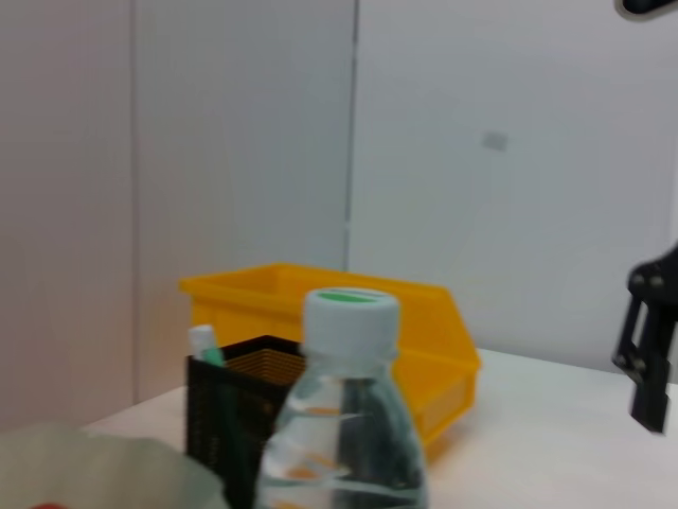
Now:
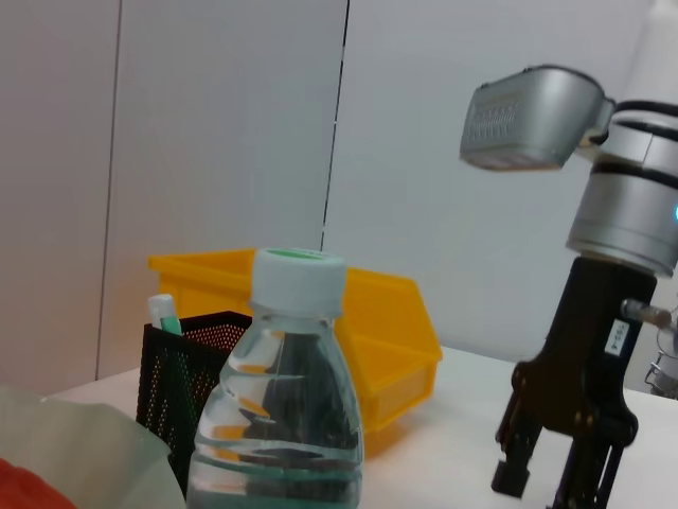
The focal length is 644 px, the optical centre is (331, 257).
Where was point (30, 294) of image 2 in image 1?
[67, 326]
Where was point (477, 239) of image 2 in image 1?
[505, 237]
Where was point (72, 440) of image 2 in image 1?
[122, 476]
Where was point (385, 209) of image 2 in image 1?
[409, 212]
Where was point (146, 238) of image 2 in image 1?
[176, 260]
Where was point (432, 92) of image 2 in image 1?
[451, 92]
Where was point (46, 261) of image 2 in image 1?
[81, 292]
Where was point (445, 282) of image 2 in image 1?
[475, 283]
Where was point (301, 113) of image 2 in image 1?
[320, 122]
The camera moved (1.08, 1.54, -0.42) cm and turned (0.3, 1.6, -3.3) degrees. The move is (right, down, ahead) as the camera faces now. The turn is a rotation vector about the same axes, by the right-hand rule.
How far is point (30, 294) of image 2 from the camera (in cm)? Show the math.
Same point in image 1: (67, 326)
Lens distortion: small
Without the rotation = (67, 326) rotated by (-0.3, -1.6, 3.3) degrees = (42, 314)
Parallax in y = 314 − 294 = 20 px
Pixels from centre = 314 − 257 = 57 px
Depth = (focal length × move down − pixels from centre × move ahead) / parallax = (644 × 1.54 − 57 × (-0.42)) / 20 = (991.76 − (-23.94)) / 20 = 1015.7 / 20 = 50.8 cm
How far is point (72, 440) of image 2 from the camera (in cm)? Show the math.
Same point in image 1: (122, 476)
Lens distortion: small
Without the rotation = (122, 476) rotated by (-0.3, -1.6, 3.3) degrees = (89, 469)
Parallax in y = 469 − 440 = 29 px
Pixels from centre = 469 − 257 = 212 px
Depth = (focal length × move down − pixels from centre × move ahead) / parallax = (644 × 1.54 − 212 × (-0.42)) / 29 = (991.76 − (-89.04)) / 29 = 1080.8 / 29 = 37.3 cm
